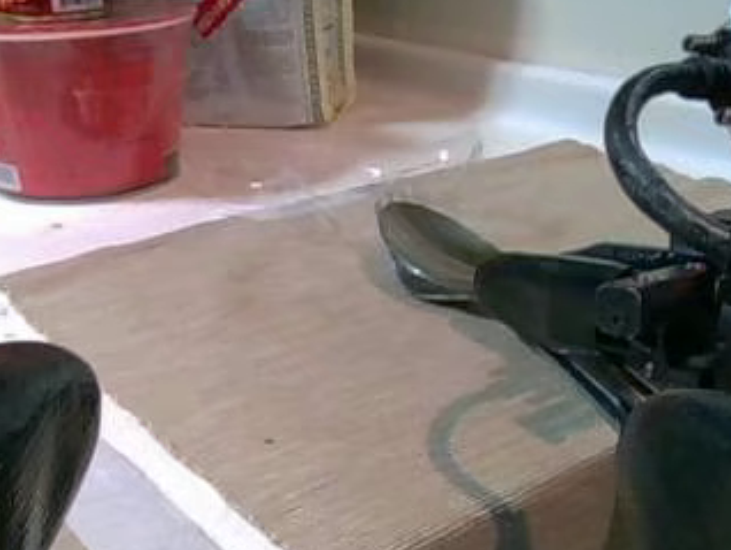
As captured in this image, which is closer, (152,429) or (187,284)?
(152,429)

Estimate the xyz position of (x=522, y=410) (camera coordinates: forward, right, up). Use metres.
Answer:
(0.277, 0.046, -0.040)

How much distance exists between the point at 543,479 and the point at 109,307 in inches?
6.99

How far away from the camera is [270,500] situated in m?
0.24

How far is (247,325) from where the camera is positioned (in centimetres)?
32.8

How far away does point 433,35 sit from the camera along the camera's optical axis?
665 millimetres

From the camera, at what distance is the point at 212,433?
0.26m

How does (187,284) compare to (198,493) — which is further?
(187,284)

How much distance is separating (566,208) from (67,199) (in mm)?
246

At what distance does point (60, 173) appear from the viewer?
1.493ft

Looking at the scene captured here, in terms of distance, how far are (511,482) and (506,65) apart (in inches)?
16.26

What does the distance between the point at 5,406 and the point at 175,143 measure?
430 millimetres

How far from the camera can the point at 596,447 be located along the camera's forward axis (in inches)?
10.30

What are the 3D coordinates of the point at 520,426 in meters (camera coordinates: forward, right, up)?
(0.269, 0.044, -0.043)

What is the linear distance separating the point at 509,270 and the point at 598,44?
334mm

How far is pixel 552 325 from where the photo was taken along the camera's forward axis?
25.1 centimetres

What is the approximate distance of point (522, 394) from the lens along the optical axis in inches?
11.26

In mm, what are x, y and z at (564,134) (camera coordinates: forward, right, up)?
(571, 116, 82)

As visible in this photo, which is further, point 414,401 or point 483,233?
point 483,233

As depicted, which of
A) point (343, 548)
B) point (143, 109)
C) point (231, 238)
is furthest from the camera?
point (143, 109)

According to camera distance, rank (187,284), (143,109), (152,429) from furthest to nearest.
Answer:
(143,109), (187,284), (152,429)

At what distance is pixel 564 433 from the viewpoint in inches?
10.49

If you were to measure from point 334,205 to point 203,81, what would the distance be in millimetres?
188
